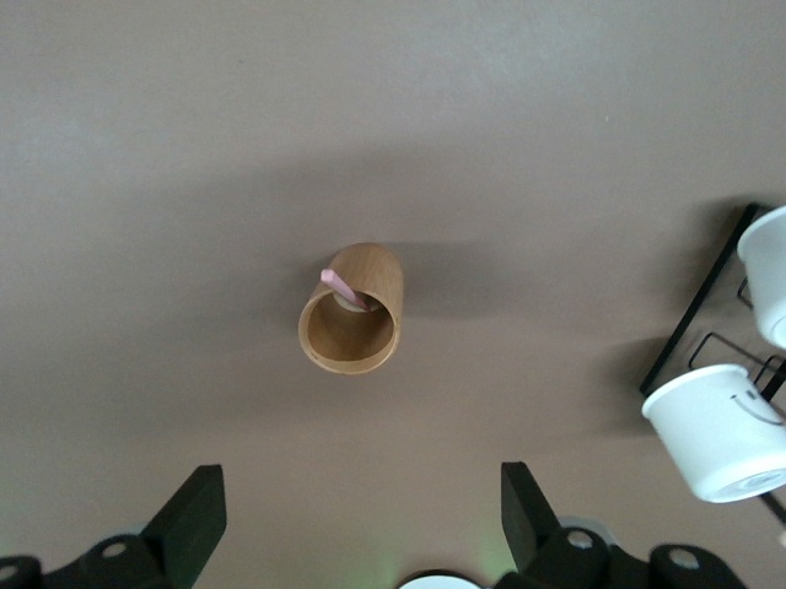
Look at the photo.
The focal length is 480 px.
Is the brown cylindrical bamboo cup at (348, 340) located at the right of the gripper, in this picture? no
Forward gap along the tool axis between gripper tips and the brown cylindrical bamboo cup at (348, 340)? 11.8 in
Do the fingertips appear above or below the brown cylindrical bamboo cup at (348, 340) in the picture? below
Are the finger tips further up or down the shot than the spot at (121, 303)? down
